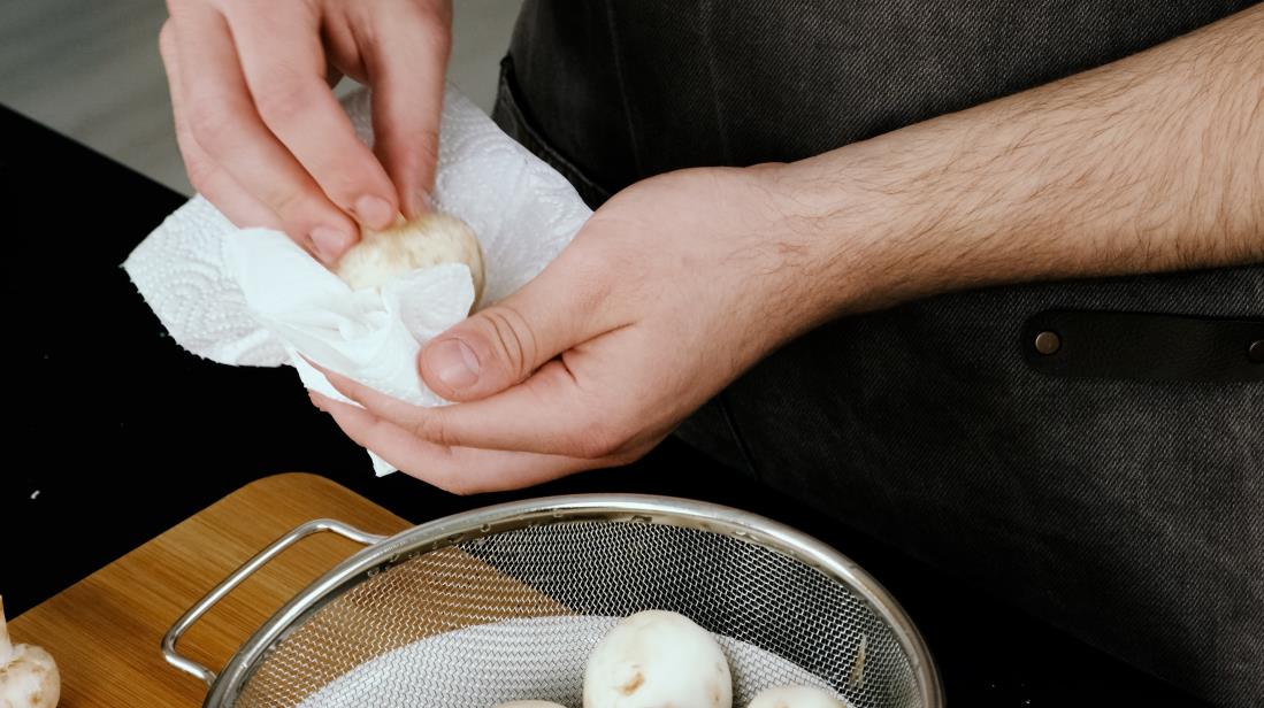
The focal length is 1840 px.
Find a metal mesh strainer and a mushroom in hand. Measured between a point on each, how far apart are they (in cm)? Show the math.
Metal mesh strainer: at (561, 608), depth ≈ 61.2 cm
Mushroom in hand: at (412, 252), depth ≈ 60.5 cm
Difference across the image ≈ 12.8 cm
Depth difference = 61.2 − 60.5 = 0.7 cm
Total distance = √(difference across the image² + depth difference²) = √(12.8² + 0.7²) = 12.8 cm
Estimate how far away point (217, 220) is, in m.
0.659
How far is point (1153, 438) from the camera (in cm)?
63.5
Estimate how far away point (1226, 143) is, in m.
0.558
